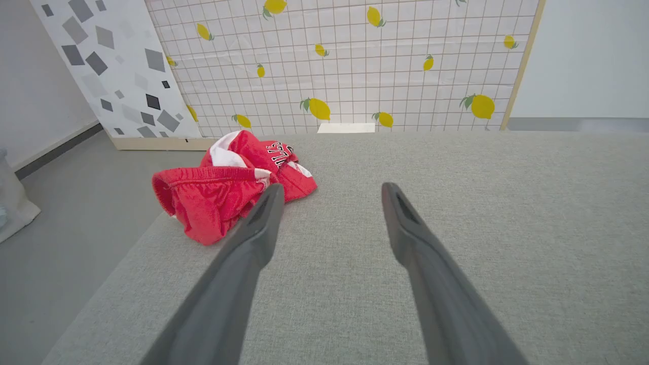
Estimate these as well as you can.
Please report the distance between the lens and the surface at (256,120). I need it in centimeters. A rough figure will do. 106
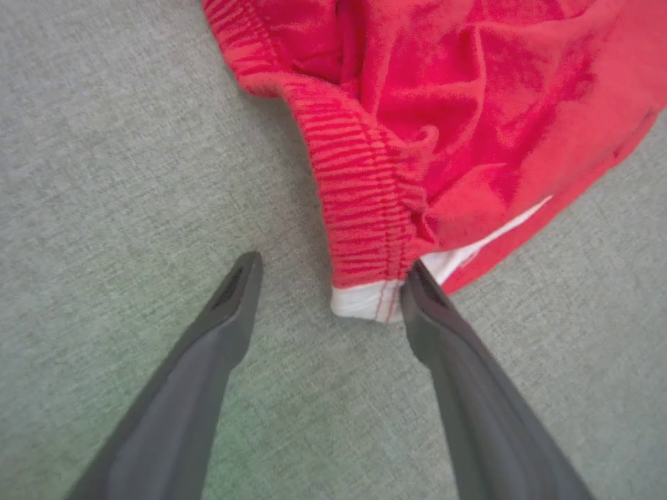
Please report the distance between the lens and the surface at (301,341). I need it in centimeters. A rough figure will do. 10
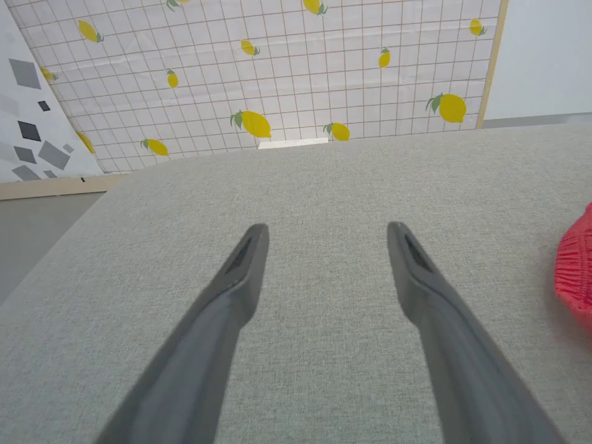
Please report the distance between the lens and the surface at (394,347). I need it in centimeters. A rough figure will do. 19
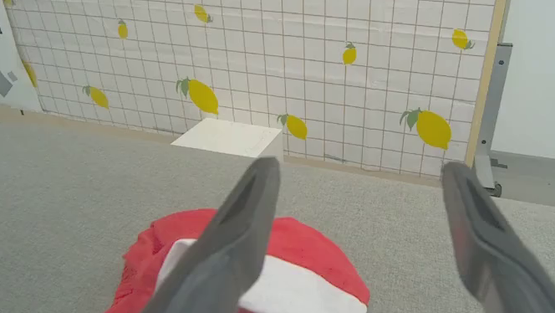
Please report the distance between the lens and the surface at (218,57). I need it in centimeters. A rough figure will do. 104
